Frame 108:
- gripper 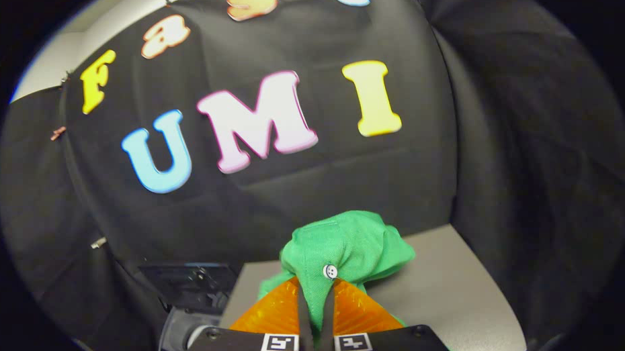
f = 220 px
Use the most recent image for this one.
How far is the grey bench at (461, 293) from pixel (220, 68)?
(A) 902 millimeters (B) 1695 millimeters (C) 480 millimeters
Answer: A
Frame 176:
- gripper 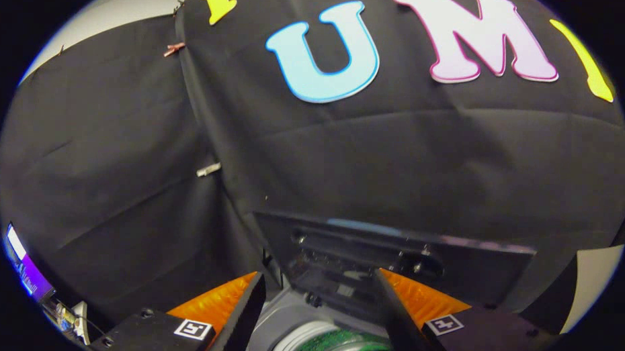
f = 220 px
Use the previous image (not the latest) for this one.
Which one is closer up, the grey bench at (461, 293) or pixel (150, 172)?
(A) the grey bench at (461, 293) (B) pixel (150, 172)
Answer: A
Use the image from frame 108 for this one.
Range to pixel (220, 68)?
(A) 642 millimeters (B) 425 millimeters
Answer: A
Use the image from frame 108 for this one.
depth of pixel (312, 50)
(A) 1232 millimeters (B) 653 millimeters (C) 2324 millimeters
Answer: B
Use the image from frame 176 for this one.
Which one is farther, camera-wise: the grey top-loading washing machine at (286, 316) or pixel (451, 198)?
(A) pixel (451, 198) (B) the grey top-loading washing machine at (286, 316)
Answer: A
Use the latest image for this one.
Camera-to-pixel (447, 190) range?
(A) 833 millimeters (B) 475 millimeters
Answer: B
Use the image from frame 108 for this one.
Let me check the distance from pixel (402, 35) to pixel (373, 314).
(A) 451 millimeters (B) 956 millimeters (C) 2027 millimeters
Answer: B
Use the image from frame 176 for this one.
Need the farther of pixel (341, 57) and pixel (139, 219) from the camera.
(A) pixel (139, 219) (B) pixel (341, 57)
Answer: A
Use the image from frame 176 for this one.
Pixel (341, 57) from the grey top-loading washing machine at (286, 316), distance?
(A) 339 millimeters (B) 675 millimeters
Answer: B
